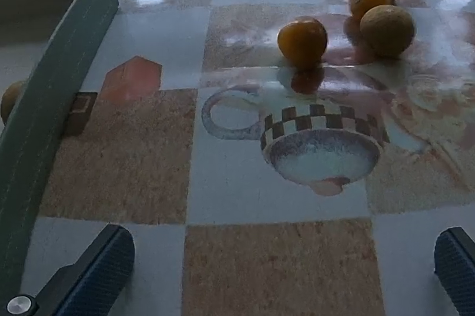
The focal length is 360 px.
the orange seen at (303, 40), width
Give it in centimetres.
2.3
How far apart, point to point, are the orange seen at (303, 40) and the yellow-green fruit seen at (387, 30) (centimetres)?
4.1
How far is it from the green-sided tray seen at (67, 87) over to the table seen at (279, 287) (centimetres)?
12.5
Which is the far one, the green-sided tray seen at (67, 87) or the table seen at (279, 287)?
green-sided tray
